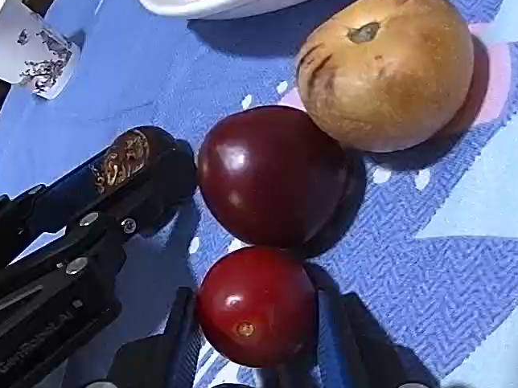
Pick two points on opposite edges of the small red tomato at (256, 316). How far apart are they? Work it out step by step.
Actual size ≈ 3.0 cm
Edges: (256, 247), (256, 367)
Size in pixels = 367 - 247 = 120 px
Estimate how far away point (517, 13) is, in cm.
12.0
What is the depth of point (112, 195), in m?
0.169
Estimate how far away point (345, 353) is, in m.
0.089
